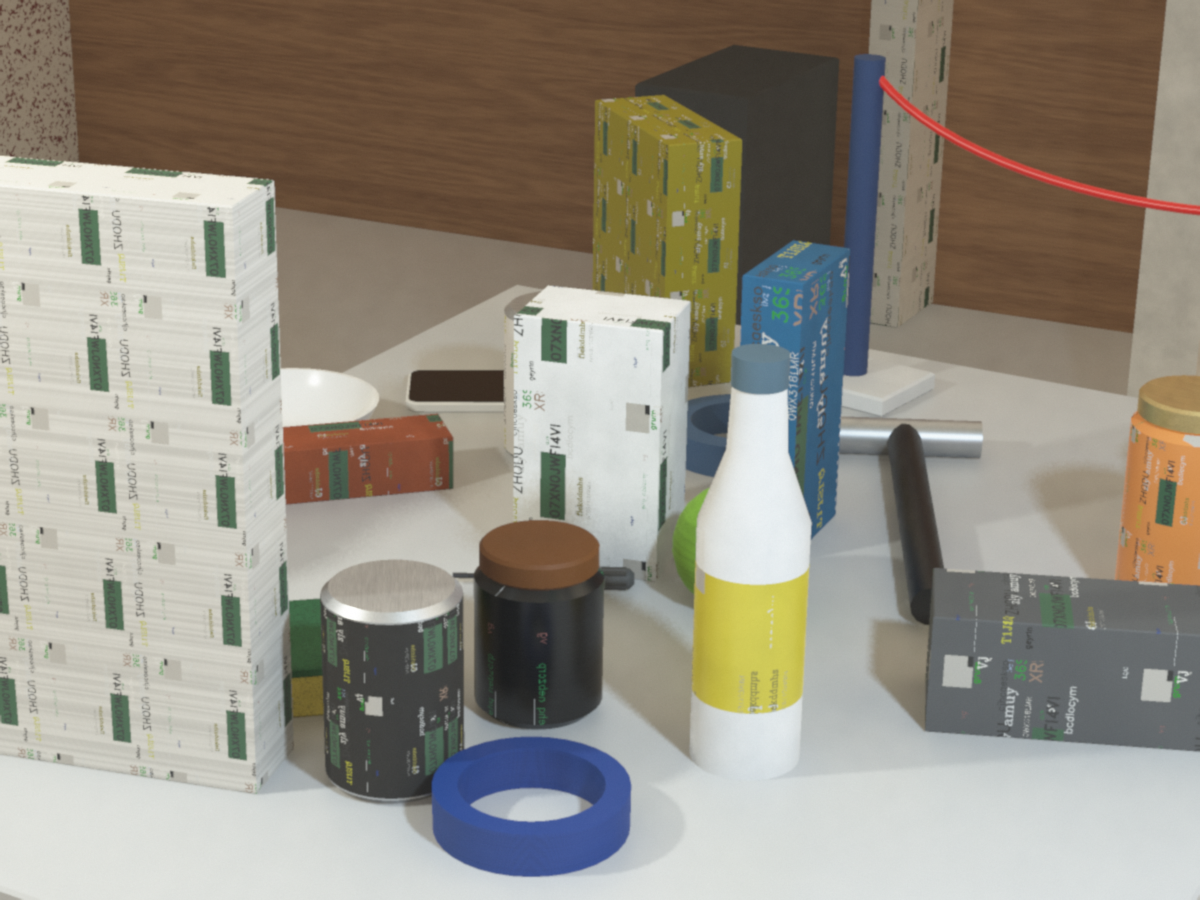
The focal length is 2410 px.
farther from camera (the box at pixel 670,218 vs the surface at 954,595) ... The box at pixel 670,218.
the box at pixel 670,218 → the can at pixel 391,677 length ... 0.7 meters.
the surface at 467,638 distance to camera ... 1.4 meters.
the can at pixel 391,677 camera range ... 1.2 meters.
